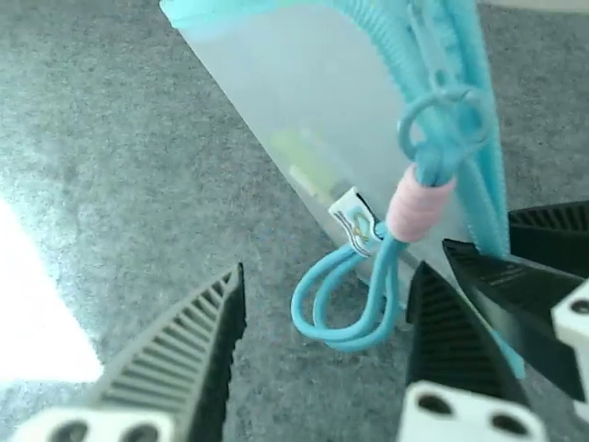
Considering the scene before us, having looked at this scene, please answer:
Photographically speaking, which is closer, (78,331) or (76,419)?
(76,419)

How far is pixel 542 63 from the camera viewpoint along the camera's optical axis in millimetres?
352

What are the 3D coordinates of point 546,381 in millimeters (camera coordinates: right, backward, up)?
(157, -259, -98)

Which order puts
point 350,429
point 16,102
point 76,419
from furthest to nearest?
point 16,102, point 350,429, point 76,419

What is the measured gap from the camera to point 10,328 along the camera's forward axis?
0.26 meters

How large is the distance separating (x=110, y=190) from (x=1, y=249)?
8.0cm

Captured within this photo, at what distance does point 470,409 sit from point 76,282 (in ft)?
0.88

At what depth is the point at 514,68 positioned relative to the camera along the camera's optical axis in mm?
349

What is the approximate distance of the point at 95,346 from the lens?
0.26 meters

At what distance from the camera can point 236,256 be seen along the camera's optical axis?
0.28 metres

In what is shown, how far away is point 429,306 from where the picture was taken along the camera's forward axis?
108 mm

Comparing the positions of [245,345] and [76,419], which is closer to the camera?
[76,419]

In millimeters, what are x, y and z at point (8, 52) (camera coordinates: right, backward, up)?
(-239, -346, 144)

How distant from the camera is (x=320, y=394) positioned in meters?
0.25

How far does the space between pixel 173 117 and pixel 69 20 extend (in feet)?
0.46

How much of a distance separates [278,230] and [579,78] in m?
0.28

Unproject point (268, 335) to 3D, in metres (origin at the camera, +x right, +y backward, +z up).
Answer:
(-0.017, -0.265, -0.071)

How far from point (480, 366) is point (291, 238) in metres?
0.21

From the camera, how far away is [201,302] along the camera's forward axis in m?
0.11

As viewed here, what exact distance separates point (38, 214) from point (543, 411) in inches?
13.95

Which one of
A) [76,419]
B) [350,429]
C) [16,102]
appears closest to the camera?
[76,419]

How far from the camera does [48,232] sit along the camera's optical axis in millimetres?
288
